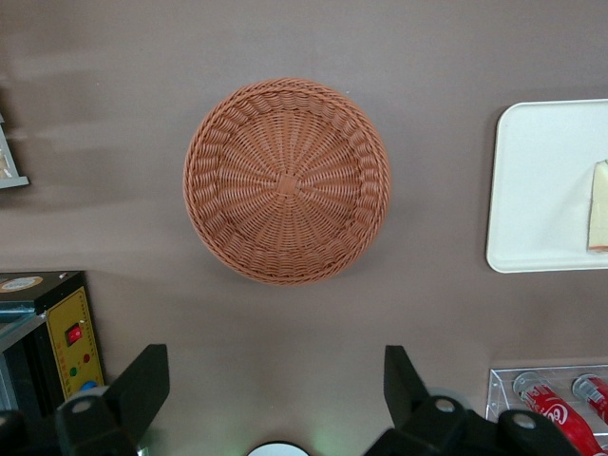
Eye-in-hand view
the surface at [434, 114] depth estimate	21.4 inches
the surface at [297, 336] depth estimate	25.1 inches
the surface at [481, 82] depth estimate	21.0 inches
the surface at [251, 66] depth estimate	20.8 inches
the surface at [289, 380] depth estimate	26.0 inches
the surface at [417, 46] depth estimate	20.5 inches
